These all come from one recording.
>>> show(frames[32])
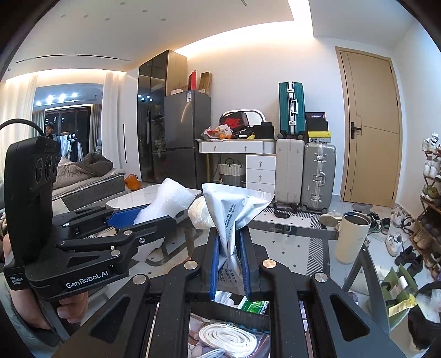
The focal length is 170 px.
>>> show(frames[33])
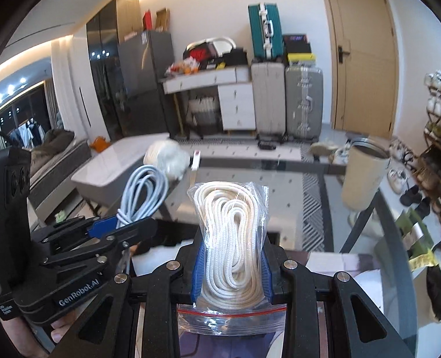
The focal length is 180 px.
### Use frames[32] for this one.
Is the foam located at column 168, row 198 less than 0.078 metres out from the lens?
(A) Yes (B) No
B

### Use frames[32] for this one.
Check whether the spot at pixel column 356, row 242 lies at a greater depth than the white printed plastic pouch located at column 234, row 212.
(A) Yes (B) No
A

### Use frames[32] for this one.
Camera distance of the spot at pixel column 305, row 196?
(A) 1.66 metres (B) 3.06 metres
A

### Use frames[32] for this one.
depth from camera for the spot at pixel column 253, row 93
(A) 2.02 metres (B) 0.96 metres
A

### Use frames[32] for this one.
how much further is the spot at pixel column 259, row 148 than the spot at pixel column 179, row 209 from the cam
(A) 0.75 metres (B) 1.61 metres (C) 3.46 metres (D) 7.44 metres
B

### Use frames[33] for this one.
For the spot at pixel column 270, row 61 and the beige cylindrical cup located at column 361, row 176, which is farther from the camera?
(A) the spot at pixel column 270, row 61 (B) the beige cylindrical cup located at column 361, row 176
A

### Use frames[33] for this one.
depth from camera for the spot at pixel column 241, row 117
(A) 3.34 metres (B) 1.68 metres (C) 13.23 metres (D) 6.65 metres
B

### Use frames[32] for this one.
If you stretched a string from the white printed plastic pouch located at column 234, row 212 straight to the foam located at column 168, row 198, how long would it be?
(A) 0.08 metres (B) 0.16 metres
A

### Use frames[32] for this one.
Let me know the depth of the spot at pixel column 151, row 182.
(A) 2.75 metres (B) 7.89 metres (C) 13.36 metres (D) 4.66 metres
A

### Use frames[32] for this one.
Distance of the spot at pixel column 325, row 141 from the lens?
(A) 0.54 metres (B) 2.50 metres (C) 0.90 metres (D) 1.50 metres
D

